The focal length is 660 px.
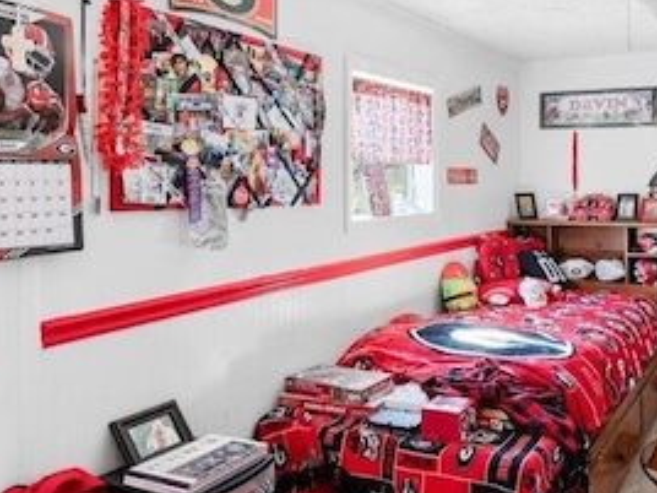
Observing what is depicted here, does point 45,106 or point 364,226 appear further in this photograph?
point 364,226

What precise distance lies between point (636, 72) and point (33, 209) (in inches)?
158

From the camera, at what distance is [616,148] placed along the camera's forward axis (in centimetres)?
453

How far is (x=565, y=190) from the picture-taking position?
15.8 feet

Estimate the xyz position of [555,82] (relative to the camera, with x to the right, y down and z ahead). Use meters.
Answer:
(1.76, -1.28, 4.78)

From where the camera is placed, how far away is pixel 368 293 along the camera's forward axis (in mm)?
3448

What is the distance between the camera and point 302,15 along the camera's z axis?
291 centimetres

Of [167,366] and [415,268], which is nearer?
[167,366]

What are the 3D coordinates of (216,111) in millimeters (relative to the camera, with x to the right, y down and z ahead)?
(-385, -506, 2523)

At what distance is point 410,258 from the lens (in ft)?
12.3

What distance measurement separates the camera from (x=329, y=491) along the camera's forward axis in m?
2.68

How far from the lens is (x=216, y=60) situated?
2.52 meters

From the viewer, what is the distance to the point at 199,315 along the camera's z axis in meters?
2.59

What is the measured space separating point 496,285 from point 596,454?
1.66 meters

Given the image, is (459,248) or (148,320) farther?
(459,248)

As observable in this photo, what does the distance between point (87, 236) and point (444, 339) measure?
1.73 m

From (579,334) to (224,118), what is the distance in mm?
1981

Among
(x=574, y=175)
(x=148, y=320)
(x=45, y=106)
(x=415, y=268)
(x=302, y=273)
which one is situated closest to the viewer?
(x=45, y=106)

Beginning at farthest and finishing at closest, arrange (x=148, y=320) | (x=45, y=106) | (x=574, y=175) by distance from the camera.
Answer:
1. (x=574, y=175)
2. (x=148, y=320)
3. (x=45, y=106)

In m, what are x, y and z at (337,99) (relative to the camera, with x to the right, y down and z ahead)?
(0.06, -0.71, 3.14)

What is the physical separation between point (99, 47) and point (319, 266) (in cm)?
133

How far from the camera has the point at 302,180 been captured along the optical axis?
2.94 meters

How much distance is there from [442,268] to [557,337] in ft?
3.45
